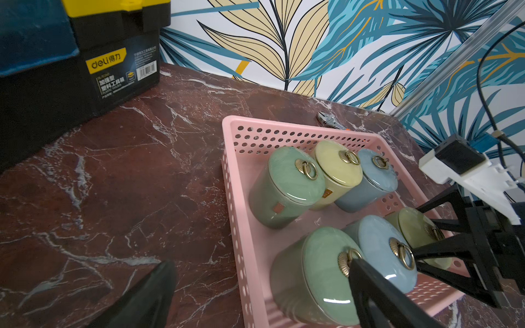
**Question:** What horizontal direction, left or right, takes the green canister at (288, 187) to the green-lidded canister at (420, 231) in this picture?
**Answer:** right

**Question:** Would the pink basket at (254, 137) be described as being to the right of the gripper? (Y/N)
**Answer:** N

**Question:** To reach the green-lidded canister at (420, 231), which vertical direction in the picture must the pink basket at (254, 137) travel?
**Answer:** down

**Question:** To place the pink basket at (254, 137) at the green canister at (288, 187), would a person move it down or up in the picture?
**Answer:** down

